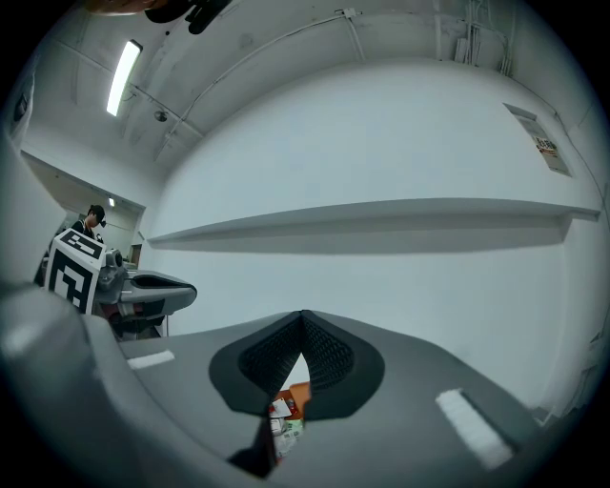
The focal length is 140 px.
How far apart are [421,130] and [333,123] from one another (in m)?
0.405

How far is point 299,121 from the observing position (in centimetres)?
69.5

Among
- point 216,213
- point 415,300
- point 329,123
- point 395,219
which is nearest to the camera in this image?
point 415,300

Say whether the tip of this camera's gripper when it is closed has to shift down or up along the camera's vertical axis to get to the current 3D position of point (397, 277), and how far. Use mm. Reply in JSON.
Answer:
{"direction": "down", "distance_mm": 80}

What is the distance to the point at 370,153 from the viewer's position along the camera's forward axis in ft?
1.538

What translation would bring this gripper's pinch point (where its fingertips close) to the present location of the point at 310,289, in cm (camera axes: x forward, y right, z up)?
(50.5, 2.8, -15.4)

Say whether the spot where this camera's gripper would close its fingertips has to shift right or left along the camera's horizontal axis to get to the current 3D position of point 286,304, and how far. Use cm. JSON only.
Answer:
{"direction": "left", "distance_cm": 8.3}

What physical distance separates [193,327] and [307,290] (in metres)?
1.157

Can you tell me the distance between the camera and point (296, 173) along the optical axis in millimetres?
591

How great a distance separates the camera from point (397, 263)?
0.483 metres

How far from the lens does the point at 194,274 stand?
105.6cm

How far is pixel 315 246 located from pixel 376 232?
0.267 metres

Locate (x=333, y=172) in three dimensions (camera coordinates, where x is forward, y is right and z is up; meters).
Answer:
(0.517, 0.106, 0.269)

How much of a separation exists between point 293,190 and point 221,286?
30.68 inches

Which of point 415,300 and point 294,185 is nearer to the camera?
point 415,300

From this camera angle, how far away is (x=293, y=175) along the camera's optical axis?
0.599 metres

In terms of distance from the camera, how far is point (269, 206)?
2.011 feet

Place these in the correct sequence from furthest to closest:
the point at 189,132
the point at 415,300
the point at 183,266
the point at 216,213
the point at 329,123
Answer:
the point at 189,132
the point at 183,266
the point at 216,213
the point at 329,123
the point at 415,300

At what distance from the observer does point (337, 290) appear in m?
0.560

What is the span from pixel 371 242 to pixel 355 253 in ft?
0.242

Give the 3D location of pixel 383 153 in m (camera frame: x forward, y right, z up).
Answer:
(0.445, 0.288, 0.326)

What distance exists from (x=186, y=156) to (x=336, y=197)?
2793mm

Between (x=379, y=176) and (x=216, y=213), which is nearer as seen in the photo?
(x=379, y=176)

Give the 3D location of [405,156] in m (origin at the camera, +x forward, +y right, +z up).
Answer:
(0.408, 0.356, 0.303)

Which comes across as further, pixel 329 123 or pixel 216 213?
pixel 216 213

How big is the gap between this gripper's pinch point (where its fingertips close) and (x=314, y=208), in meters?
0.451

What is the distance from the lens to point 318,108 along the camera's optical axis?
66.4 cm
